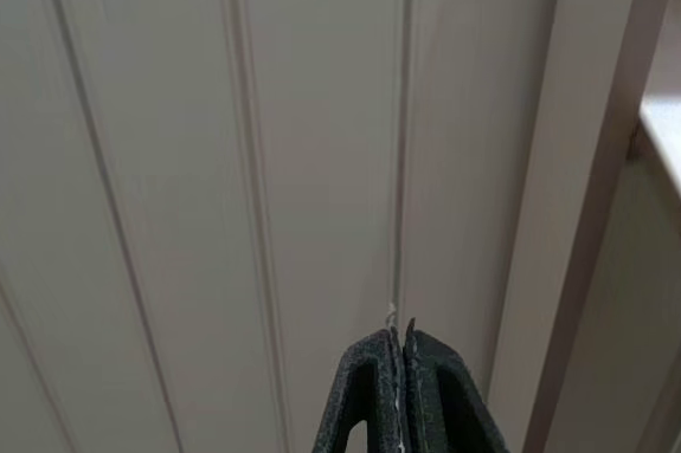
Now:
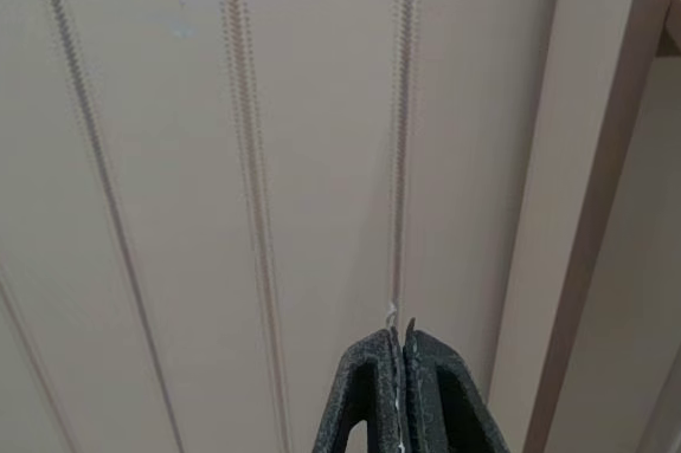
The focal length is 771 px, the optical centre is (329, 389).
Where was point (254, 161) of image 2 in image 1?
[261, 223]
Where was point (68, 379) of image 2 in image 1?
[83, 415]
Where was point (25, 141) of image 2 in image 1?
[48, 206]
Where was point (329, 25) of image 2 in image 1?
[332, 106]
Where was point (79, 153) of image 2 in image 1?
[99, 216]
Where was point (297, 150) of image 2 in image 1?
[302, 214]
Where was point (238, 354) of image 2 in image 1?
[245, 393]
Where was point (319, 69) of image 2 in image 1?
[322, 143]
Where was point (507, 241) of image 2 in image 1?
[498, 293]
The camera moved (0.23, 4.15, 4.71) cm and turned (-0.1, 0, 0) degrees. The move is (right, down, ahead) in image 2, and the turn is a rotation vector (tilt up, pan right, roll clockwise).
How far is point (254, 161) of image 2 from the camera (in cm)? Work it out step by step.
Match in image 1: (261, 223)
Lens distortion: small
Without the rotation = (261, 223) rotated by (0.1, 0, 0) degrees = (261, 222)
Shift in y = 222 - 161 = 61 px
Pixels from centre = 222 - 389 = -167 px
Depth = (focal length * move down - pixels from centre * move ahead) / shift = (771 * 4.15 - (-167) * 4.71) / 61 = (3199.65 - (-786.57)) / 61 = 3986.22 / 61 = 65.3 cm
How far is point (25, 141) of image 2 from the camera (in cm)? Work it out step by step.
Match in image 1: (48, 206)
Lens distortion: small
Without the rotation = (48, 206) rotated by (0.1, 0, 0) degrees = (48, 205)
Shift in y = 205 - 141 = 64 px
Pixels from centre = 205 - 389 = -184 px
Depth = (focal length * move down - pixels from centre * move ahead) / shift = (771 * 4.15 - (-184) * 4.71) / 64 = (3199.65 - (-866.64)) / 64 = 4066.29 / 64 = 63.5 cm
